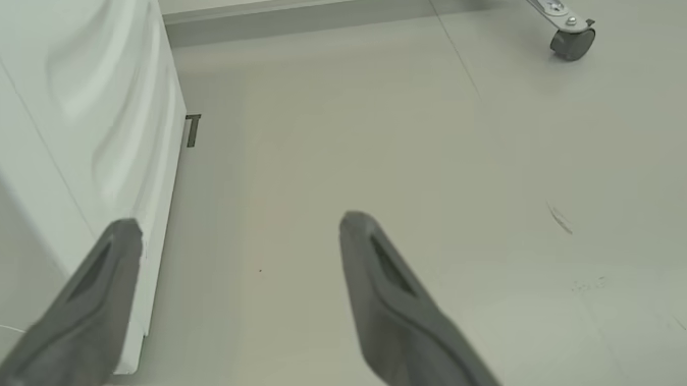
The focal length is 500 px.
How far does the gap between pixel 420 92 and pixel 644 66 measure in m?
0.332

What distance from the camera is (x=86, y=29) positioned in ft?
1.235

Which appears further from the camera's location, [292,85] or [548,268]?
[292,85]

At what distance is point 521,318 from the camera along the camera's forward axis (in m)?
0.546

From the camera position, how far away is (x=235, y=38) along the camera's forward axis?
3.120 ft

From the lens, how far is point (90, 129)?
1.229ft

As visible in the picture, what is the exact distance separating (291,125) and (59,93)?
0.453 m

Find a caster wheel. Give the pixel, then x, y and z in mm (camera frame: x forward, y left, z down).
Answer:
(571, 43), at (840, -342, -230)

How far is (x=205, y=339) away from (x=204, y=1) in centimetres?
59.9

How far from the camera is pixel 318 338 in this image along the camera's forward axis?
0.524 metres

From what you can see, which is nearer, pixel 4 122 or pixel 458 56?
pixel 4 122

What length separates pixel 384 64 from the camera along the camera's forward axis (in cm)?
86.9

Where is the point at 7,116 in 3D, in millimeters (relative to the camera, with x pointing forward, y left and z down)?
(260, 191, -43)

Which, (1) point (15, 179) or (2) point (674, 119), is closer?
(1) point (15, 179)

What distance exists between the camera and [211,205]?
64.9cm

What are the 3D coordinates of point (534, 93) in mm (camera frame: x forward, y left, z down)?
(803, -275, -148)

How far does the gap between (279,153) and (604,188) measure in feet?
1.311

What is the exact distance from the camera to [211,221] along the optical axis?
0.629 m
